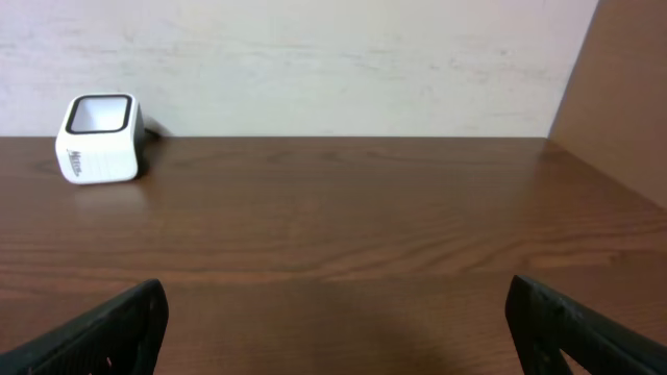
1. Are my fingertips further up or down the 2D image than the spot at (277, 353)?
The fingertips are further up in the 2D image.
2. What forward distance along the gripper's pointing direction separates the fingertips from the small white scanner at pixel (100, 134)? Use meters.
Approximately 0.336 m.
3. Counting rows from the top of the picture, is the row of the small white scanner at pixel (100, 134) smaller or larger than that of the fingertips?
The row number is smaller for the small white scanner at pixel (100, 134).
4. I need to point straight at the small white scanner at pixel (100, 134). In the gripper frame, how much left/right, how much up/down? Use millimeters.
Aligning the claw with the small white scanner at pixel (100, 134) in the gripper's frame takes 292 mm left and 45 mm down.
